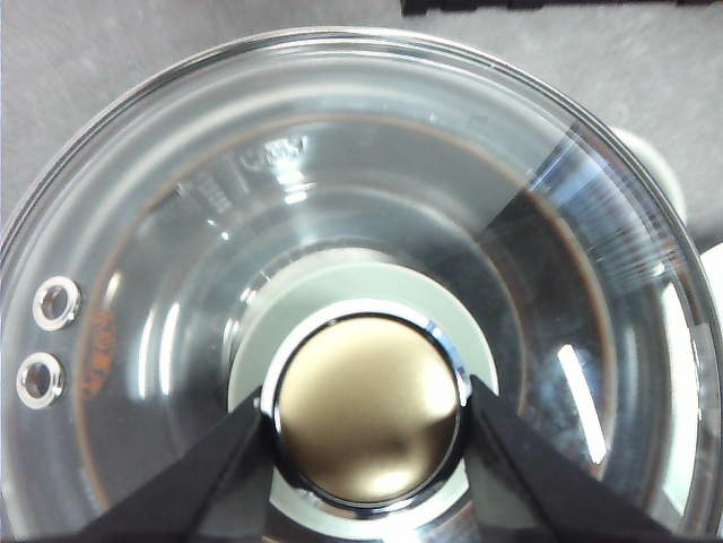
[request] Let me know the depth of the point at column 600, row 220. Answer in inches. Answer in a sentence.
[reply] The depth of the point at column 600, row 220 is 7.7 in.
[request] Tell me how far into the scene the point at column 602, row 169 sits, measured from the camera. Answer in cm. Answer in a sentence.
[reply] The depth of the point at column 602, row 169 is 18.8 cm.
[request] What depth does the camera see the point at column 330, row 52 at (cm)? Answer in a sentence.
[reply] The depth of the point at column 330, row 52 is 18.5 cm.
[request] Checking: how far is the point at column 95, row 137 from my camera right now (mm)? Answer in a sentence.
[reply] The point at column 95, row 137 lies at roughly 169 mm from the camera.
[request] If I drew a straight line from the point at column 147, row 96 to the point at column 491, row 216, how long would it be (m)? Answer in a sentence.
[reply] Measured in 3D, the distance from the point at column 147, row 96 to the point at column 491, row 216 is 0.147 m.
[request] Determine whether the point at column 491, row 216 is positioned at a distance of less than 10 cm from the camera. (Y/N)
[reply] N
